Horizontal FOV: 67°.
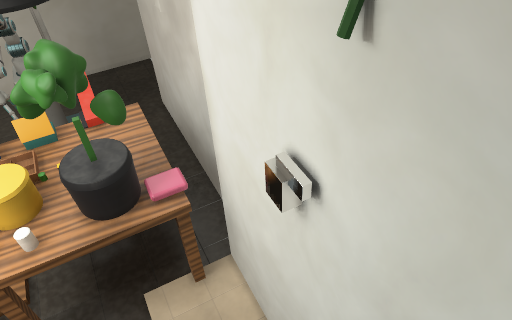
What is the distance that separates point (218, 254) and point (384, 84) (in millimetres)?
2172

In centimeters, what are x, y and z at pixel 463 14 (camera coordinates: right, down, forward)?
(25.5, -17.9, 47.5)

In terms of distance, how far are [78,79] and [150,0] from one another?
58.74 inches

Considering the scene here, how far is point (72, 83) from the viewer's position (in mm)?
1518

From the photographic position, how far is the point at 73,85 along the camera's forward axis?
1.53 metres

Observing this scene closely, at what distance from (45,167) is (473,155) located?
225.8 centimetres

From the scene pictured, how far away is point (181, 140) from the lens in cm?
353.4

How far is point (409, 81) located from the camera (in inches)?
23.39

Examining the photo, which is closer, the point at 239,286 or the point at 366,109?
the point at 366,109

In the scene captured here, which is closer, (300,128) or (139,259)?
(300,128)

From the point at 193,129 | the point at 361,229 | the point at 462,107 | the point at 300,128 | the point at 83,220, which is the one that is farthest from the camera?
the point at 193,129

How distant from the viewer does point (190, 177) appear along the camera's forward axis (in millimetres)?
3178

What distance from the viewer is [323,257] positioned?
45.37 inches

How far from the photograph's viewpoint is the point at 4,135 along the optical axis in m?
3.71

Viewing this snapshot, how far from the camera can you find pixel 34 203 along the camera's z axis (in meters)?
1.92

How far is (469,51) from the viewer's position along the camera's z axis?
485mm

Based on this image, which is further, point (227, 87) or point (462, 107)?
point (227, 87)

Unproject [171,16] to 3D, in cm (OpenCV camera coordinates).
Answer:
(-52.8, -89.6, 241.7)

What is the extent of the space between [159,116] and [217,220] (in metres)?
1.48

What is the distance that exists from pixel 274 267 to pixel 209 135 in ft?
3.89

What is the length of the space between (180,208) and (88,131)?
3.083 ft

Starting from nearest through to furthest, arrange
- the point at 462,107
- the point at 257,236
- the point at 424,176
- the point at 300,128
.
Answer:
the point at 462,107 → the point at 424,176 → the point at 300,128 → the point at 257,236

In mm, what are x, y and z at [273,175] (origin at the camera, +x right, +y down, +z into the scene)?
(49, 44, 1087)
